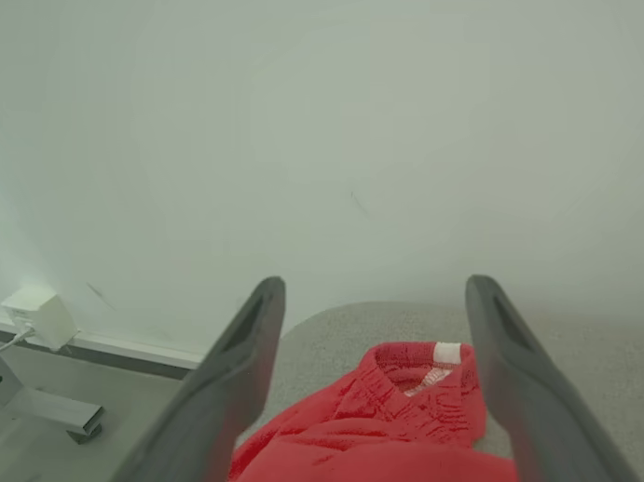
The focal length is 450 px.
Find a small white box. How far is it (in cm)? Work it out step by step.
Position in the image: (36, 311)
Opposite edges: (22, 289), (61, 347)
Size in the image = sqrt((61 - 22)^2 + (347 - 289)^2) = 70 px
Real size ≈ 11.1 cm
Distance = focal length * real size / size in the image = 450 * 11.1 / 70 = 71.4 cm
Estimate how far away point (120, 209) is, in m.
0.558
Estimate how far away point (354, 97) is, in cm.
40.8
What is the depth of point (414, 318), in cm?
38.3
